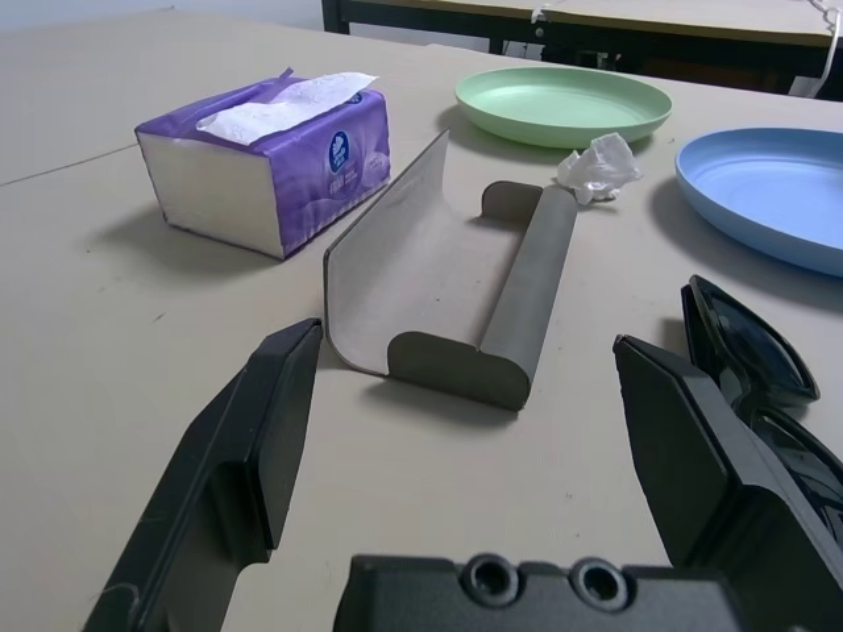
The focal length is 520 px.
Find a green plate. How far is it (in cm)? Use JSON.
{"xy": [551, 105], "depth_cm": 51.9}
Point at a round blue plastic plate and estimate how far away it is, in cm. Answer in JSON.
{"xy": [765, 183], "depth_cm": 38.2}
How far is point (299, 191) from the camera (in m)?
0.284
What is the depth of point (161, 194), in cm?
30.8
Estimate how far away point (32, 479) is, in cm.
18.2
